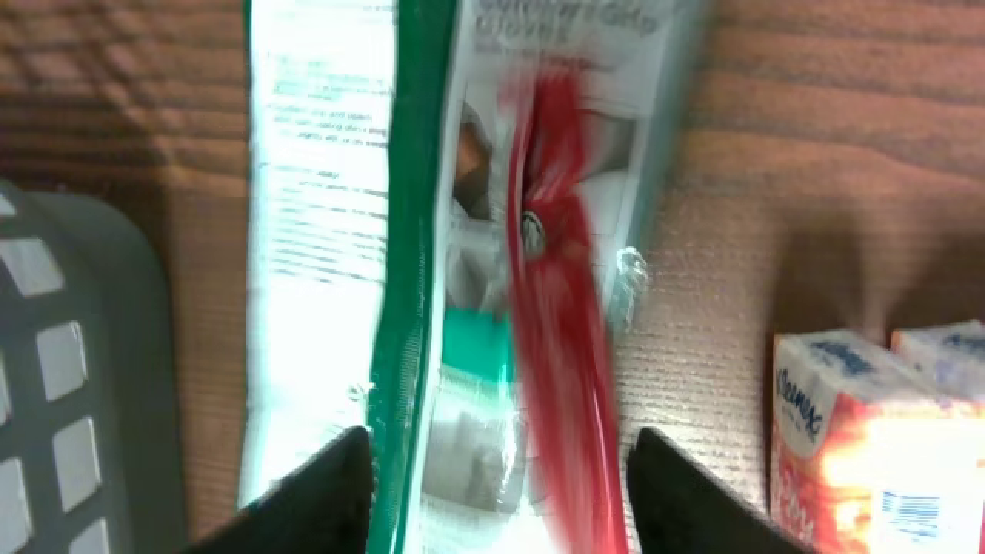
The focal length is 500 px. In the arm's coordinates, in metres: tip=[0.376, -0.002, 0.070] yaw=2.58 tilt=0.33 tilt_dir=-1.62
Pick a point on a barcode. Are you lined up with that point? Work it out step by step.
Barcode: pixel (911, 513)
Spot straight below the gripper: (525, 355)
Gap right in the picture ≈ 0.090 m
Gap up in the picture ≈ -0.020 m
Picture right, in the arm's axes = (cos(yaw), sin(yaw)) = (cos(2.58), sin(2.58)) = (-0.846, 0.533)
Picture up, in the arm's axes = (-sin(yaw), cos(yaw)) = (-0.533, -0.846)
Move = gap right × picture right + gap up × picture up = 0.090 × (-0.846, 0.533) + (-0.020) × (-0.533, -0.846) = (-0.065, 0.065) m
Goal = tip + move = (0.376, -0.002) + (-0.065, 0.065) = (0.311, 0.063) m
Distance to move = √((-0.065)² + 0.065²) = 0.092 m
Lined up (within 0.02 m)? 0.092 ≥ 0.02, so no
